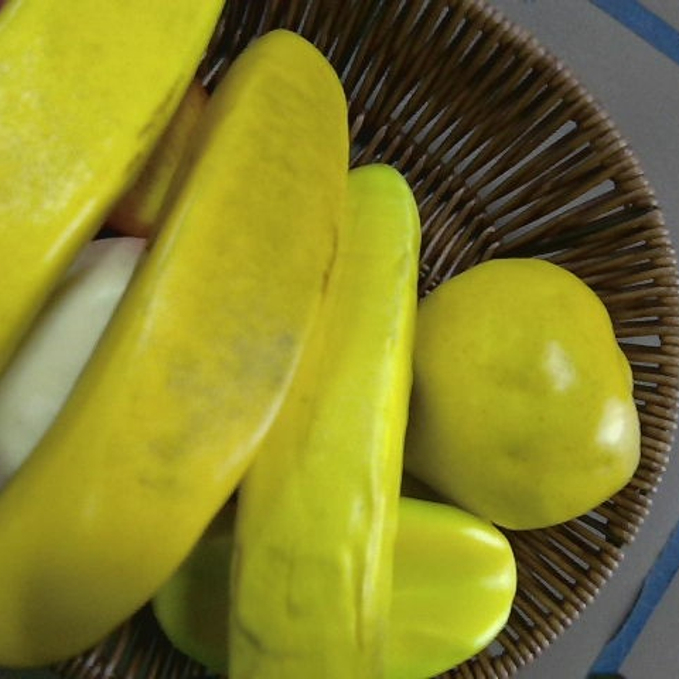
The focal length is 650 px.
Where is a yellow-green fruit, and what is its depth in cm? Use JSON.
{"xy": [525, 430], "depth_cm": 16.0}
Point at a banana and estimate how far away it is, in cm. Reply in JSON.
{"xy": [41, 128], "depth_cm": 12.4}
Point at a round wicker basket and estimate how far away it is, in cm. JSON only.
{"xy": [518, 169], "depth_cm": 21.9}
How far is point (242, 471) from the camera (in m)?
0.129
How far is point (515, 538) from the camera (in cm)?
21.7
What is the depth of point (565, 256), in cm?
22.0
